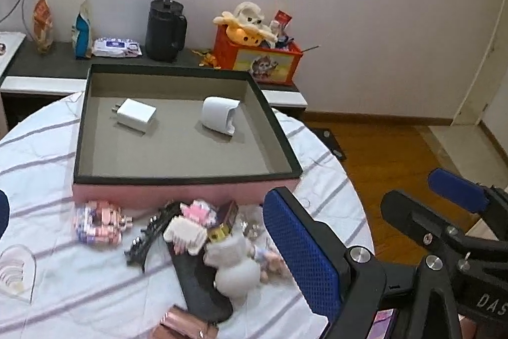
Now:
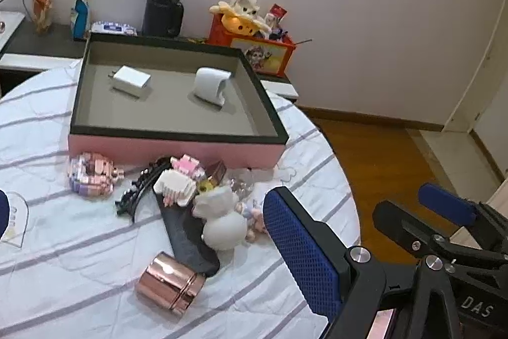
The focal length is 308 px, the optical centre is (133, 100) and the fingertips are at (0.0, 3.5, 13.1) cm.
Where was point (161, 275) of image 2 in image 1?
[174, 327]
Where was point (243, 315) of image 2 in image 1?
out of view
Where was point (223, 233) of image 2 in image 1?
[236, 281]
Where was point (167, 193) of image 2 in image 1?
[178, 242]
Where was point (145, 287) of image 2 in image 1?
out of view
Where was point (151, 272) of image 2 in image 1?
[163, 327]
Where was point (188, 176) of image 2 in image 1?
[199, 224]
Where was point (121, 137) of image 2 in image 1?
[128, 185]
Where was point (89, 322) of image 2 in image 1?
out of view
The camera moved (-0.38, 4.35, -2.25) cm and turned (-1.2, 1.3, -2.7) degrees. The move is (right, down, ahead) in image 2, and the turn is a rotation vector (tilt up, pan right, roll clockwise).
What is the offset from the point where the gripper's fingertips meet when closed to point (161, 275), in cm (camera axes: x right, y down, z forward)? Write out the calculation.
Same point in image 1: (174, 327)
Lens distortion: too large to triangulate
Estimated depth: about 24.3 cm
Right of the camera: about 2.5 cm
Down from the camera: about 15.6 cm
Offset = (right, down, depth) - fingertips = (2.5, 15.6, 24.3) - (0.0, 3.5, 13.1) = (2.5, 12.1, 11.2) cm
Would the fingertips close on that exact spot? no
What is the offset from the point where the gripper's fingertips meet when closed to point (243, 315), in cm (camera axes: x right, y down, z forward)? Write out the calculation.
Same point in image 1: out of view, so can't triangulate
Estimated depth: about 23.9 cm
Right of the camera: about 11.1 cm
Down from the camera: about 21.5 cm
Offset = (right, down, depth) - fingertips = (11.1, 21.5, 23.9) - (0.0, 3.5, 13.1) = (11.1, 18.0, 10.8) cm
Would the fingertips close on that exact spot? no
